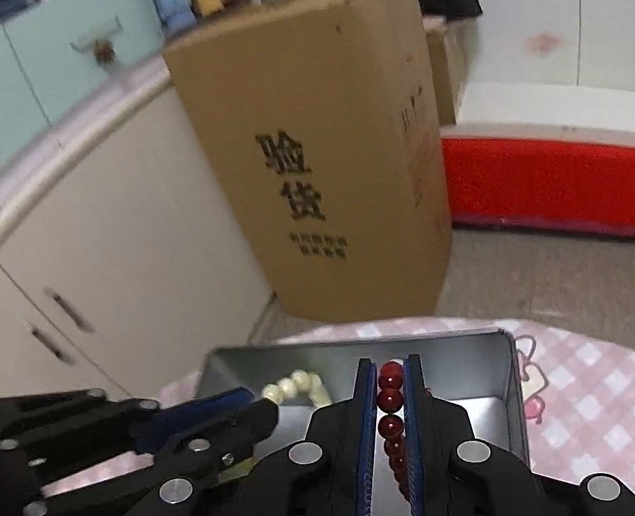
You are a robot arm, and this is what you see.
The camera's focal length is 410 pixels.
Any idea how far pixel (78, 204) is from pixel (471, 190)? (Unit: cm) About 99.9 cm
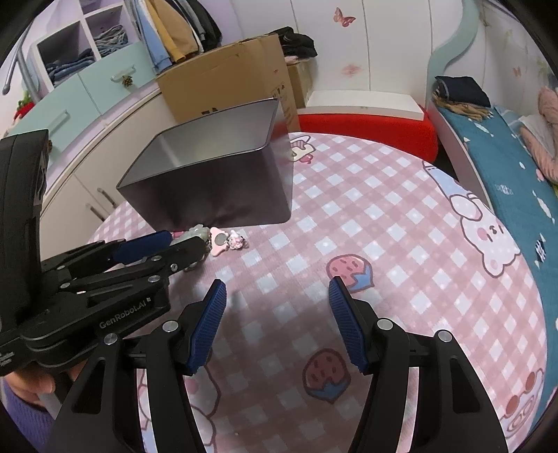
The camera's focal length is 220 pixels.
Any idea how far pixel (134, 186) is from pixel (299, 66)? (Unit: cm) About 109.9 cm
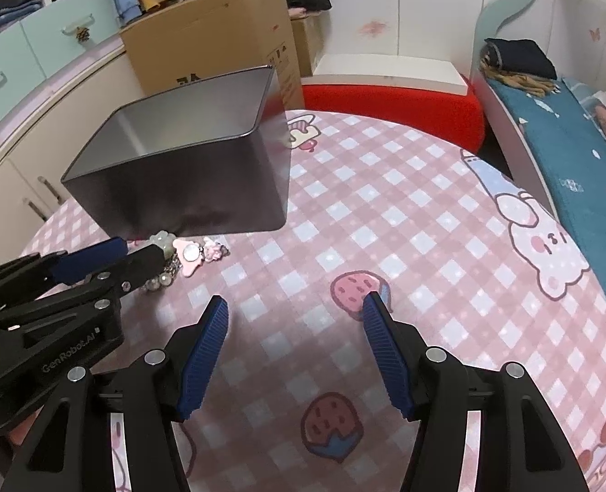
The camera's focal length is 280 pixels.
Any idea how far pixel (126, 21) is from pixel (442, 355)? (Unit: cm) About 117.5 cm
